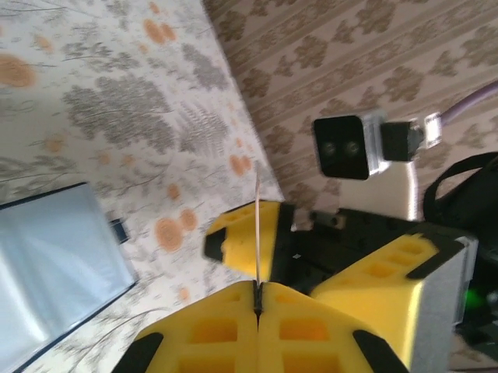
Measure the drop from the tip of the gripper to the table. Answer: Approximately 19.3 centimetres.
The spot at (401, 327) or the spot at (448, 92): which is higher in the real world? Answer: The spot at (448, 92).
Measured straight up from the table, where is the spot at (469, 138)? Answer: Approximately 35.2 centimetres.
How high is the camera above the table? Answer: Approximately 24.5 centimetres.
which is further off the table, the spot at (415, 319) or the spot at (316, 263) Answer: The spot at (415, 319).
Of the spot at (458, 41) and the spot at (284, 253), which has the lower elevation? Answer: The spot at (284, 253).
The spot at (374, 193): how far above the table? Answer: Approximately 22.2 centimetres.
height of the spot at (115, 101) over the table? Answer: Approximately 0.0 centimetres.
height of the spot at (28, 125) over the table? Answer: Approximately 0.0 centimetres.
